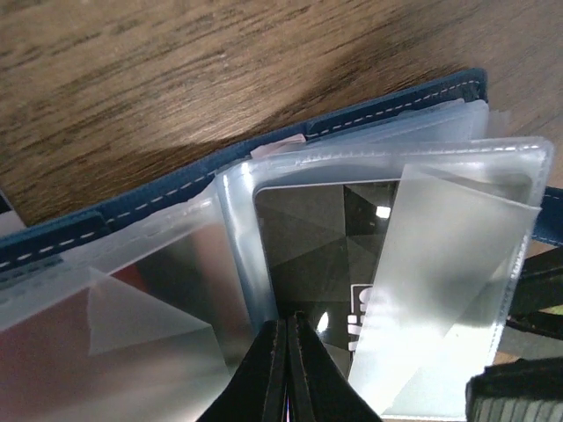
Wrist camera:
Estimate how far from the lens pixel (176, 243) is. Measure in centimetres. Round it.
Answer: Somewhere near 7 centimetres.
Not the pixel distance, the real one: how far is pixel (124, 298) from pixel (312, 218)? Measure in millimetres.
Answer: Approximately 40 millimetres.
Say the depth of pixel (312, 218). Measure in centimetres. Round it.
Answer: 7 centimetres from the camera.
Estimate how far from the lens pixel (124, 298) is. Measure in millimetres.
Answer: Its depth is about 64 millimetres.
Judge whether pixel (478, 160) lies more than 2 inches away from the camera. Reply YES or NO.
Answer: YES.
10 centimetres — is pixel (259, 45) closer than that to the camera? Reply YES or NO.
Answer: YES.
